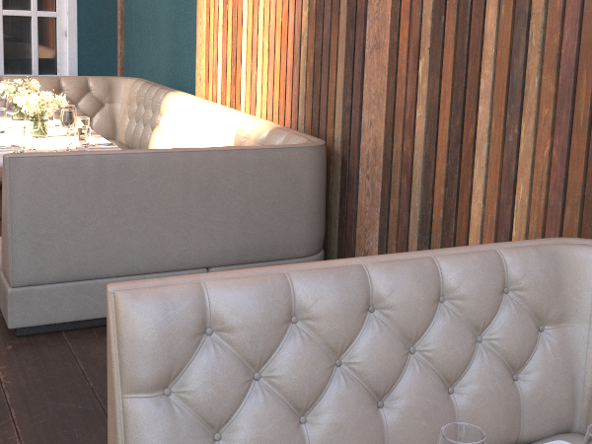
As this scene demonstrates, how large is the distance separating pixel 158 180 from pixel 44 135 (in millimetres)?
1718

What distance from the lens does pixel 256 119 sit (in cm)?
552

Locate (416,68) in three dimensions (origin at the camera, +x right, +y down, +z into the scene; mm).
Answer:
(566, -719, 4034)

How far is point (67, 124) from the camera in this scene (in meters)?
5.12

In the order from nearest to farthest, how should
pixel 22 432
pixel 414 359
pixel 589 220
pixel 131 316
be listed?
pixel 131 316
pixel 414 359
pixel 589 220
pixel 22 432

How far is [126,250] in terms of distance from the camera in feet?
14.0

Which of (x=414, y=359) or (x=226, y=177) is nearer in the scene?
(x=414, y=359)

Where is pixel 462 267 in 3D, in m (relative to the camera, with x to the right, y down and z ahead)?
(0.50, 0.14, 2.59)

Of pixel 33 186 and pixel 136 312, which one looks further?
pixel 33 186

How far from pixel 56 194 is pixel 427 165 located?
1.71m

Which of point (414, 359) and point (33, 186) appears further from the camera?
point (33, 186)

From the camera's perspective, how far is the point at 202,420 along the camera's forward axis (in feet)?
7.36

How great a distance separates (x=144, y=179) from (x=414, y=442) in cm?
221

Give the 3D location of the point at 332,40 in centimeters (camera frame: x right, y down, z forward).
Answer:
(20, -100, 479)

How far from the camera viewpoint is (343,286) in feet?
7.91

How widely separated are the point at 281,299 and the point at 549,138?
144 cm

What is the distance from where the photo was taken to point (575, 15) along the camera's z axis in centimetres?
305

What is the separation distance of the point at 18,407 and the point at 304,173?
6.03ft

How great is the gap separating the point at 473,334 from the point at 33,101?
378 cm

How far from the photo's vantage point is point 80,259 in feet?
13.8

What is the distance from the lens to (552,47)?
3.18 meters

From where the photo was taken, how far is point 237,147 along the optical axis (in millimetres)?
4419

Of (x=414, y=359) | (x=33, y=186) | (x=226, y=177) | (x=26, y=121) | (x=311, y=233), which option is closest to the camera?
(x=414, y=359)
